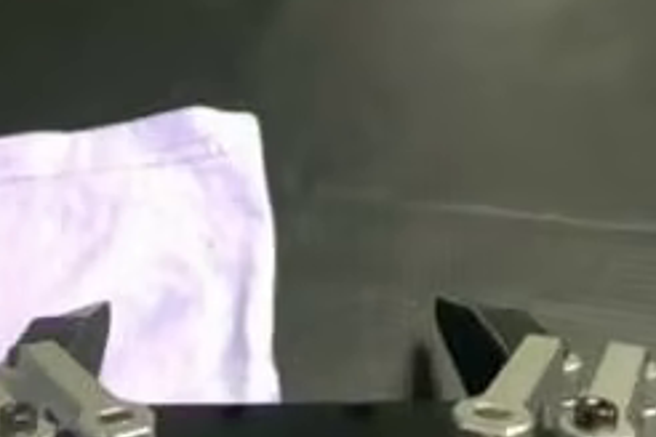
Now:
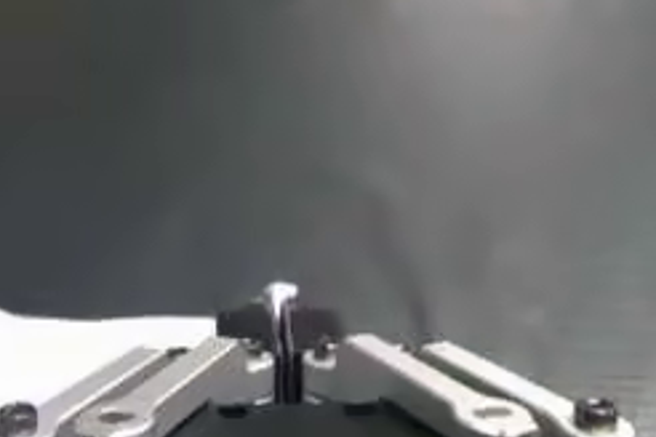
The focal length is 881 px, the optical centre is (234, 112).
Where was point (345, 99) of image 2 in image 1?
out of view
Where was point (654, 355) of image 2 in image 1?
out of view
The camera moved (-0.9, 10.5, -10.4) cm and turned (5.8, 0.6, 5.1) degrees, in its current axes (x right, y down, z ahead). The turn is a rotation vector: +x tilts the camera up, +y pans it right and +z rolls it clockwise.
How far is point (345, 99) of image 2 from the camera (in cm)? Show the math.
Same point in image 1: out of view, so can't triangulate
Depth by eye: about 31.4 cm
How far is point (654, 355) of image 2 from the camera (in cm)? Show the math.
Same point in image 1: out of view, so can't triangulate
Depth by eye: about 22.1 cm
